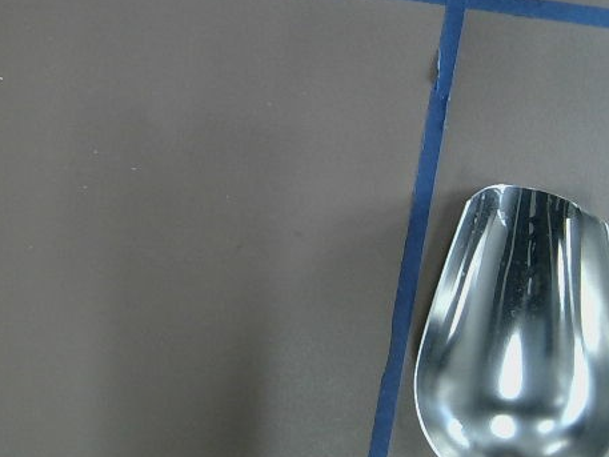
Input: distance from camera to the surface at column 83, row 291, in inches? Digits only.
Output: 13.4
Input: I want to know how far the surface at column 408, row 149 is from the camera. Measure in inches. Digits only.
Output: 13.0
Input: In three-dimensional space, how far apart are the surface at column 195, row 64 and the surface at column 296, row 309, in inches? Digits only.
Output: 5.7
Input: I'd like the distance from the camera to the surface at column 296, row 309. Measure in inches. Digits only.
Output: 13.4
